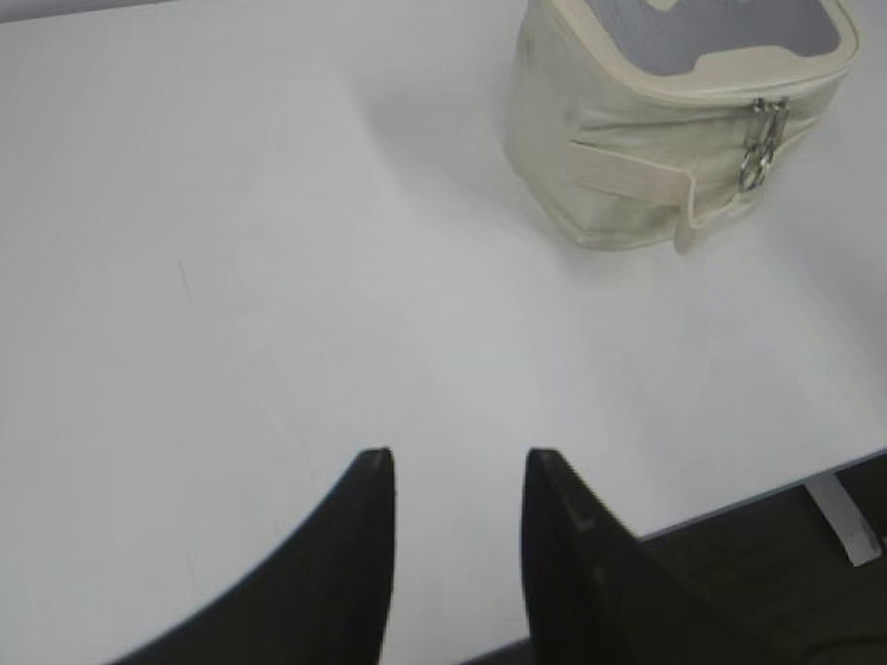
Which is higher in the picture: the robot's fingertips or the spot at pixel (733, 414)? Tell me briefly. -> In the picture, the spot at pixel (733, 414) appears higher than the robot's fingertips.
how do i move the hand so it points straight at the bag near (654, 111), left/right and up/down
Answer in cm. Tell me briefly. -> 10.4 cm right and 4.5 cm up.
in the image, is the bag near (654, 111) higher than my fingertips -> Yes.
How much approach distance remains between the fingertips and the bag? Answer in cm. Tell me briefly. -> Looks like 26.6 cm.
